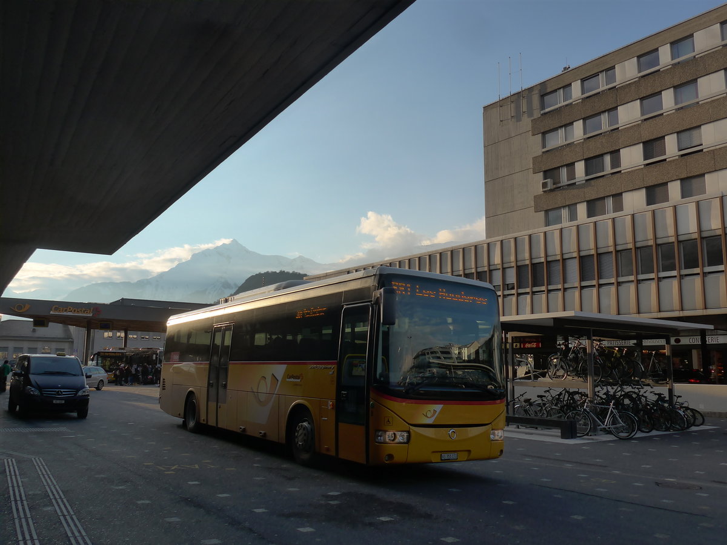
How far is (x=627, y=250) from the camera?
109 ft

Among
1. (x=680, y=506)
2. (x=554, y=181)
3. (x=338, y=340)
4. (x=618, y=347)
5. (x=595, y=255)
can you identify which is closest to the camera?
(x=680, y=506)

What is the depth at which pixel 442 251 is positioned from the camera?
4406 centimetres

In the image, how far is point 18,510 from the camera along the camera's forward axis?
6902 millimetres

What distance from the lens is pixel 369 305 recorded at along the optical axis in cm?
927

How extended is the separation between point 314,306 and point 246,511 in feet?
14.4

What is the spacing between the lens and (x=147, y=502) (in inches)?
291

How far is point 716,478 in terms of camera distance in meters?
10.2

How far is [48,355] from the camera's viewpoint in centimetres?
1911

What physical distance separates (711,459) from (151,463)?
1078 cm

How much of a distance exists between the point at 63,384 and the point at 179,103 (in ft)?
39.1

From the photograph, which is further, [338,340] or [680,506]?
[338,340]

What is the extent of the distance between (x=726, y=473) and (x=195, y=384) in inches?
451

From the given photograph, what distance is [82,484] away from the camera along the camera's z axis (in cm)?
838

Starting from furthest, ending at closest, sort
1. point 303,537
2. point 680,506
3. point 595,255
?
point 595,255
point 680,506
point 303,537

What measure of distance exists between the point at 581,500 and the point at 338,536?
373 centimetres

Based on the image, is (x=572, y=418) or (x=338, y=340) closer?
(x=338, y=340)

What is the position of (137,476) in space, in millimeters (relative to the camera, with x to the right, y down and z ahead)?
(-3339, 3017, 9047)

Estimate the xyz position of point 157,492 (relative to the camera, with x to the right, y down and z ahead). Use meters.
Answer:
(-2.69, 2.87, 7.98)

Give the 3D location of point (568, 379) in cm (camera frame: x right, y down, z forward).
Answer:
(630, 329, 1880)

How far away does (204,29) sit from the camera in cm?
737

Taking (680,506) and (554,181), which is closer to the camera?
(680,506)

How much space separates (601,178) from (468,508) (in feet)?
129
